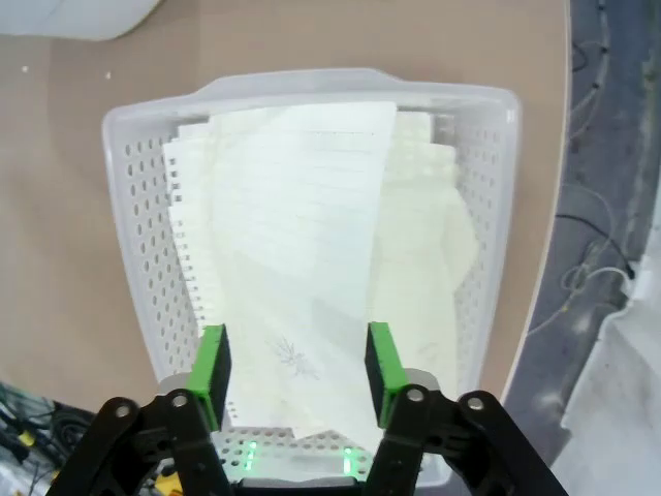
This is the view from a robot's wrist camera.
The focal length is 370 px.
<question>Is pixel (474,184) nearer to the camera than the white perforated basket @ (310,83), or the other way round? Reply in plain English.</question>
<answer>That's the white perforated basket @ (310,83).</answer>
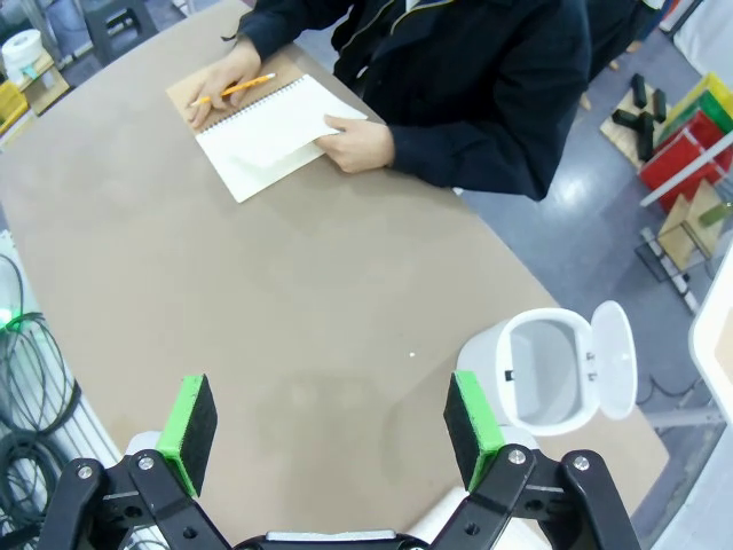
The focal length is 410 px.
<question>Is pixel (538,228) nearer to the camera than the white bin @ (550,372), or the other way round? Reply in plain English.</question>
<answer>That's the white bin @ (550,372).</answer>
